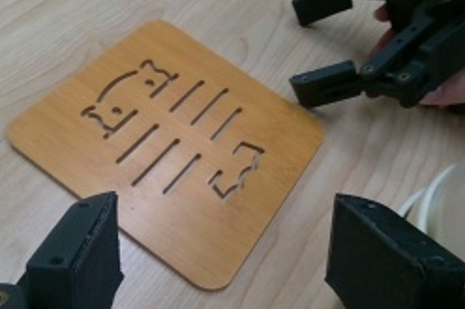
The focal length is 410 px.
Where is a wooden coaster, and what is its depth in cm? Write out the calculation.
Location: (160, 130)
Edges: (81, 71), (273, 215)
Size in the image = sqrt((273 - 81)^2 + (215 - 71)^2) = 240 px
Real size ≈ 13.9 cm
Distance = focal length * real size / size in the image = 410 * 13.9 / 240 = 23.7 cm
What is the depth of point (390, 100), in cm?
29.7
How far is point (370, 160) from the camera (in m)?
0.262
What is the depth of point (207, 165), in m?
0.228
